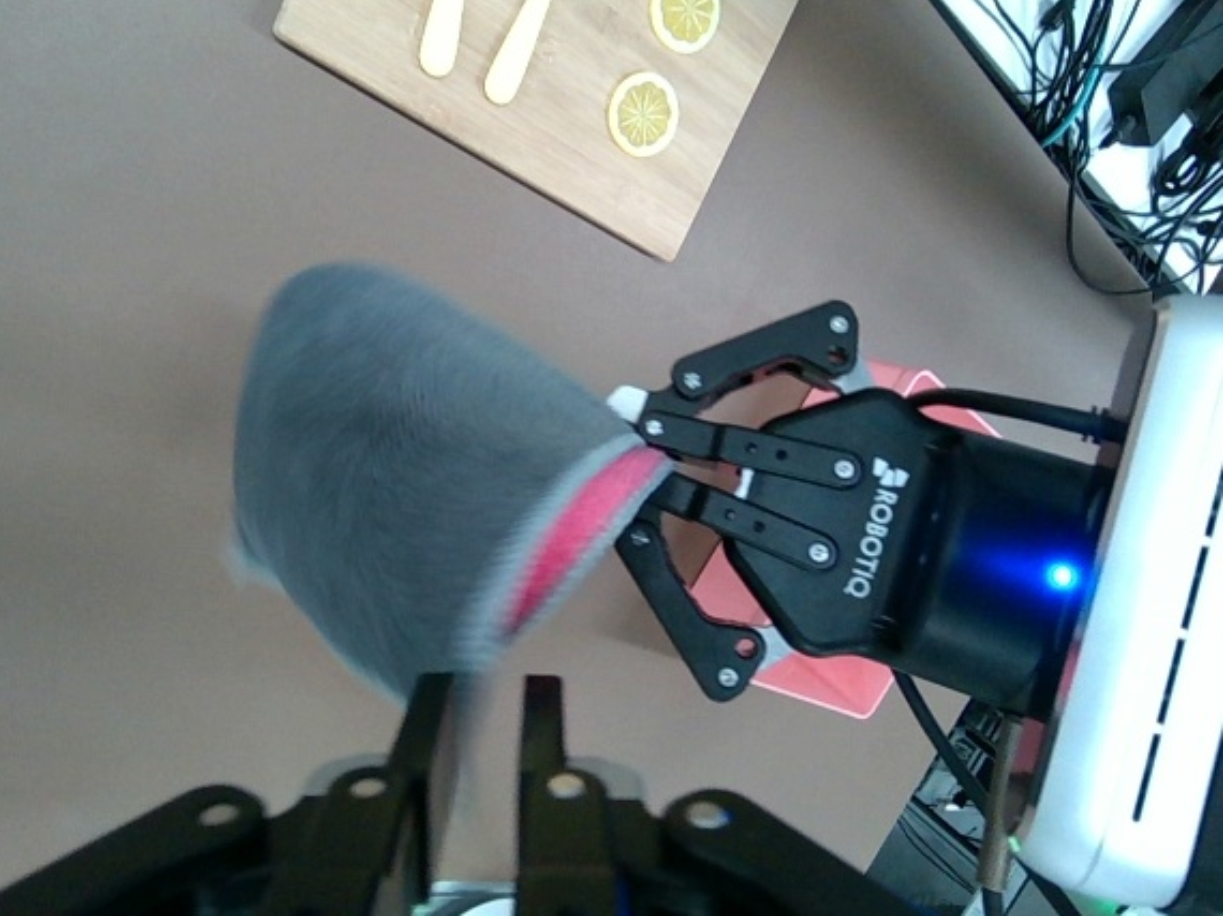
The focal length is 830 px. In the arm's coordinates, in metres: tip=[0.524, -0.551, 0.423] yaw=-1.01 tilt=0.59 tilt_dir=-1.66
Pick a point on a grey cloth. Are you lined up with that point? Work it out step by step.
Grey cloth: pixel (415, 449)
Where the gripper would land: (195, 261)
Error right in the image ≈ 0.003 m
Error up in the image ≈ 0.042 m, ignoring height (the point only appears below the landing spot because of the viewpoint)
Image right, in the arm's axes = (cos(yaw), sin(yaw)) = (cos(-1.01), sin(-1.01)) = (0.532, -0.847)
Image up, in the arm's axes = (-sin(yaw), cos(yaw)) = (0.847, 0.532)
Move = error right × image right + error up × image up = 0.003 × (0.532, -0.847) + 0.042 × (0.847, 0.532) = (0.037, 0.020) m
Goal = tip + move = (0.524, -0.551) + (0.037, 0.020) = (0.561, -0.531) m
Distance to move = √(0.037² + 0.020²) = 0.042 m
Lined up (within 0.02 m)? 0.042 ≥ 0.02, so no
